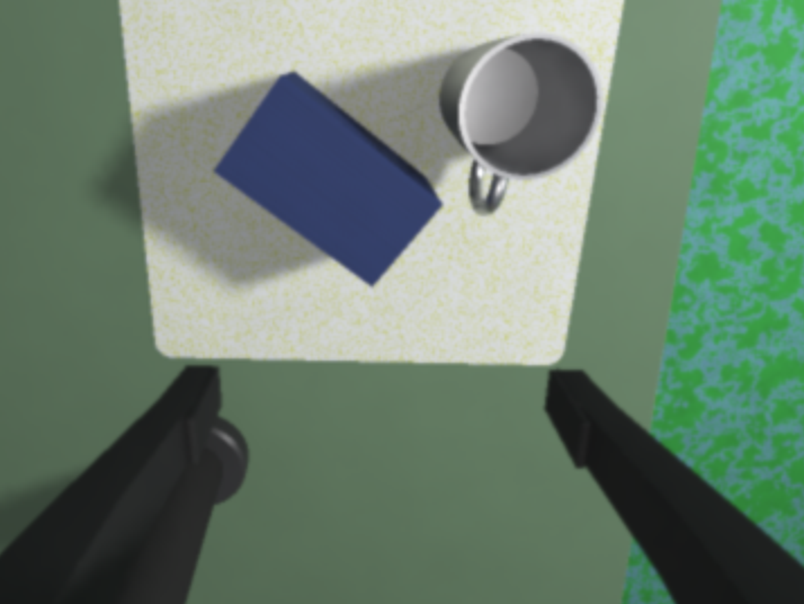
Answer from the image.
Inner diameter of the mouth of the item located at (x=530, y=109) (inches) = 2.9
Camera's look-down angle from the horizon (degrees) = 66
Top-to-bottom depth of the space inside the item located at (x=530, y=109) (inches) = 3.8
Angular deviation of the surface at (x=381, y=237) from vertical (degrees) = 90
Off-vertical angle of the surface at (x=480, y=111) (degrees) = 90
